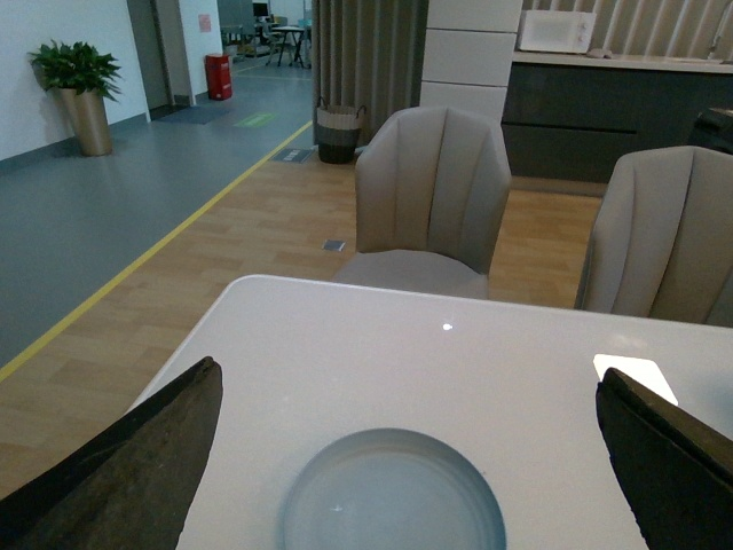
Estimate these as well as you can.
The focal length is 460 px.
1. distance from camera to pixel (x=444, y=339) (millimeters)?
Around 690 millimeters.
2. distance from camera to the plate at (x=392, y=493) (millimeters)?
Around 454 millimeters.
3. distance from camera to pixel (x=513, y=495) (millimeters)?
Around 454 millimeters.
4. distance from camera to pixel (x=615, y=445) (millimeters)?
Around 93 millimeters.
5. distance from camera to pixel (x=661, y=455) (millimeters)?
Around 78 millimeters.
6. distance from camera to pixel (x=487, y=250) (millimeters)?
Around 1161 millimeters.
